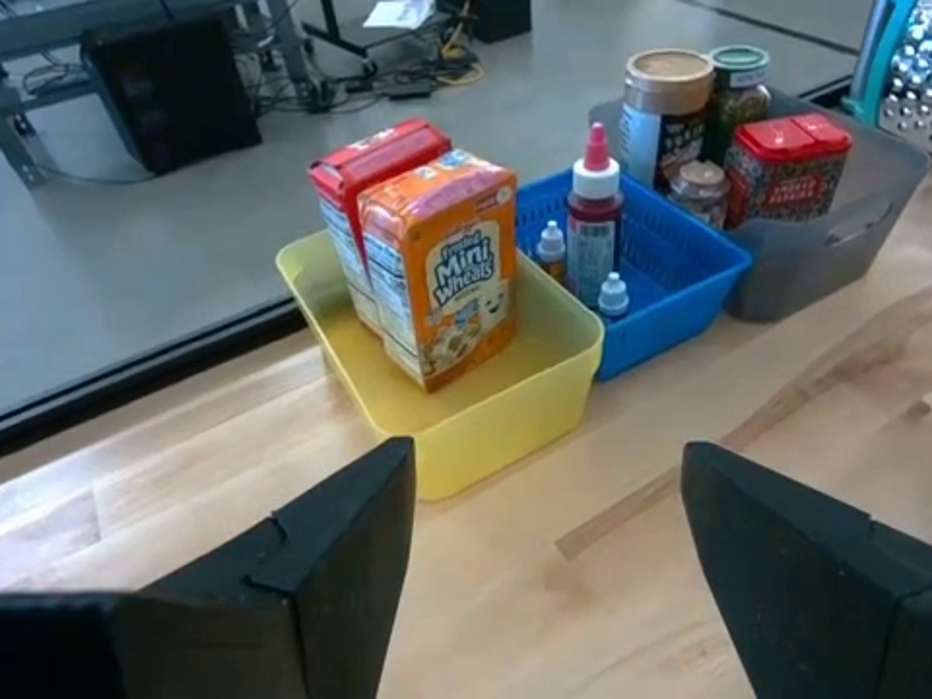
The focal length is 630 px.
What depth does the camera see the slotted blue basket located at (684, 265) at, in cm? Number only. 40.6
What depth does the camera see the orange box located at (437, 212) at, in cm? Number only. 30.5
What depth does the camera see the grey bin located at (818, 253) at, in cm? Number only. 36.7
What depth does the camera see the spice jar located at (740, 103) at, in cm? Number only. 43.5
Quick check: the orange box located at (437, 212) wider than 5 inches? No.
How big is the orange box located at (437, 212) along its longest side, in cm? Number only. 13.0
